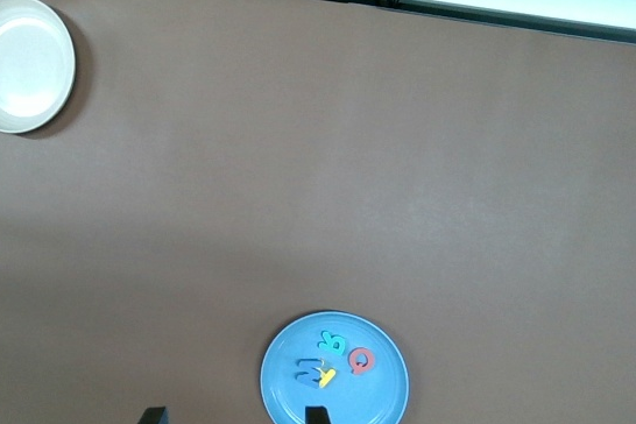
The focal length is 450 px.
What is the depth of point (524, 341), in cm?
58.0
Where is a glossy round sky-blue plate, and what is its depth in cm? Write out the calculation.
Position in the image: (379, 407)
Endpoints: (260, 372), (409, 388)
Size in pixels = √((409 - 260)² + (388 - 372)²) = 150 px
Actual size ≈ 20.0 cm
Distance = focal length · actual size / size in pixels = 450 · 20.0 / 150 = 60.0 cm
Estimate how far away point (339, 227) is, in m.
0.615
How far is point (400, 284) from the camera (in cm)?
60.5
